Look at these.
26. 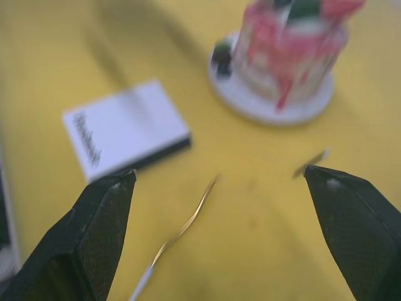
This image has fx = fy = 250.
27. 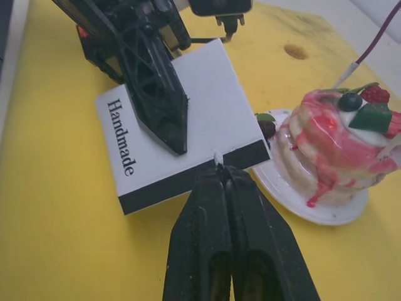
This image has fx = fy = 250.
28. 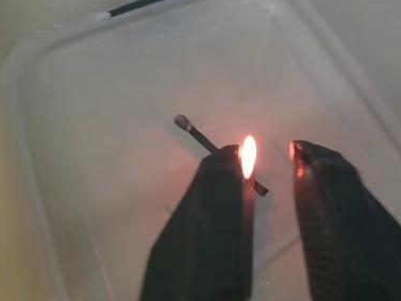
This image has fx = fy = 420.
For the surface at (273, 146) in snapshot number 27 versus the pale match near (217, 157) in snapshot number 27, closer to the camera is the pale match near (217, 157) in snapshot number 27.
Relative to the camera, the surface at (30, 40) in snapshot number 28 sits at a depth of 0.166 metres.
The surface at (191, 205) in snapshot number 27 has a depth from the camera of 0.074 metres.
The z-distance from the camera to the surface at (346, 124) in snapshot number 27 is 0.167 metres.
